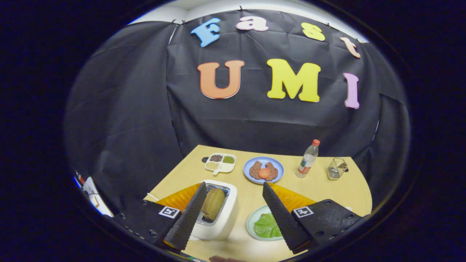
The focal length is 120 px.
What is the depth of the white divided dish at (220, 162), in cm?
63.6
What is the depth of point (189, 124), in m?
0.837
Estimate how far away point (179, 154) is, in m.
0.886
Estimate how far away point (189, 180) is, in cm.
48.8
